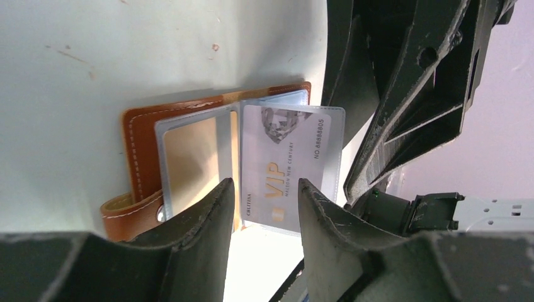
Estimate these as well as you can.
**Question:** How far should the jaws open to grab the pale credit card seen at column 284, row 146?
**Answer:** approximately 5.3 cm

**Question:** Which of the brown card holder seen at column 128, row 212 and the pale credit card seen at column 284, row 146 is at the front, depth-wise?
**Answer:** the brown card holder

